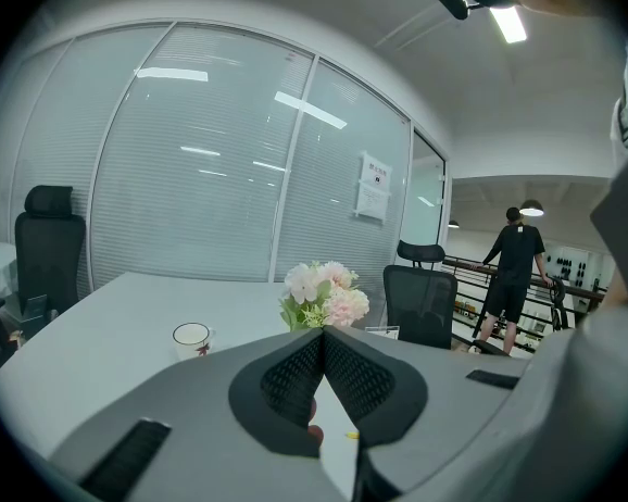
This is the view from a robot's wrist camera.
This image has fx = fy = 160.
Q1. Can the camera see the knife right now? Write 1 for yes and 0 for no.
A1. 0

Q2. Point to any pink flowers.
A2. (323, 290)

